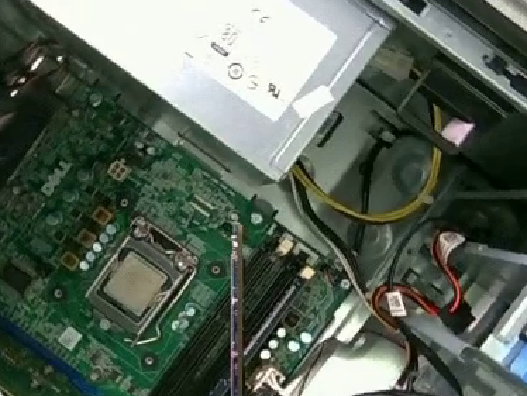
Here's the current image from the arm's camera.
Is the CPU socket at 151,267 sitting left or right of the motherboard at 62,340 in the photo?
right
At a 90mm opening, is the CPU socket at 151,267 narrow enough for the gripper fingers?
Yes.
Considering only the image's vertical axis, to reach the CPU socket at 151,267, which way does the motherboard at 62,340 need to move?
up
